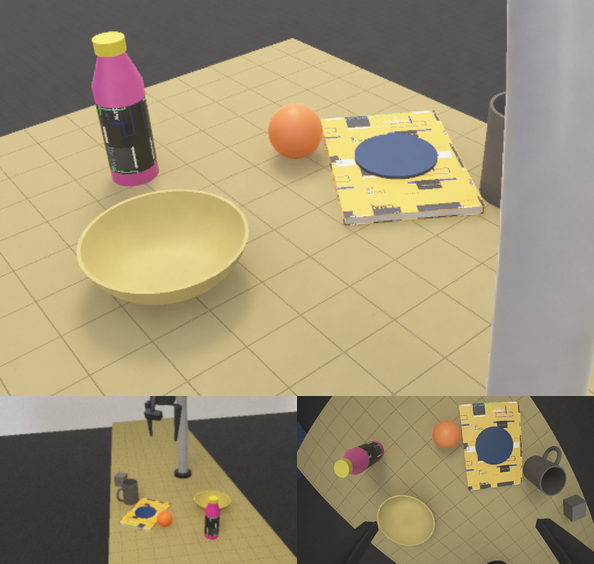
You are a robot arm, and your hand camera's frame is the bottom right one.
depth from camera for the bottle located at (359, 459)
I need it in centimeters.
29.9 cm
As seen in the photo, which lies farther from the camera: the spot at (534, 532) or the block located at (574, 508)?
the spot at (534, 532)
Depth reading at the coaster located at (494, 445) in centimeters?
39.3 cm
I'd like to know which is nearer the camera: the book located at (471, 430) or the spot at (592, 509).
the book located at (471, 430)
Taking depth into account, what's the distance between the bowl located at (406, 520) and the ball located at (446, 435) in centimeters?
24.9 cm
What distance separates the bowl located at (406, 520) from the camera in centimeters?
46.7 cm
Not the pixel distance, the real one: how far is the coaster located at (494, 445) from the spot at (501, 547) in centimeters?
30.0 cm
